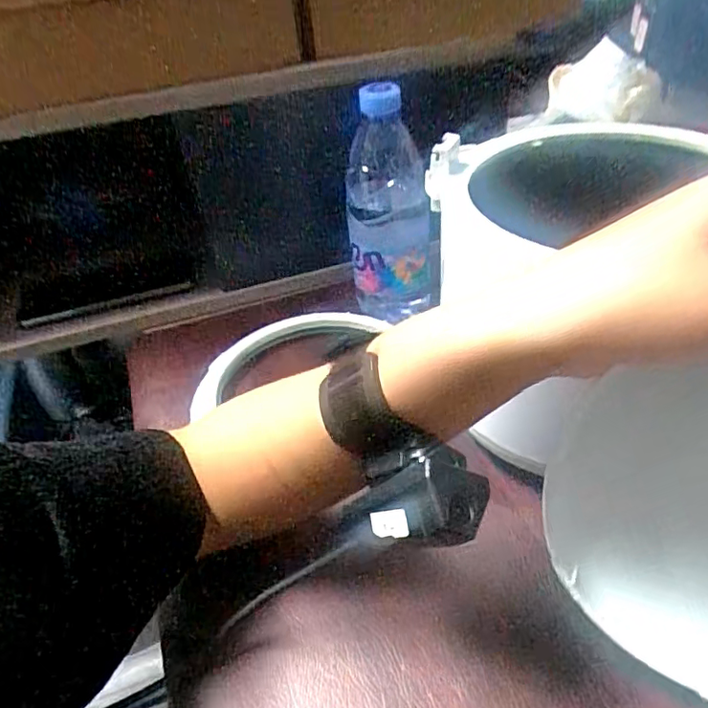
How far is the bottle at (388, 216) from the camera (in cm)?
48.8
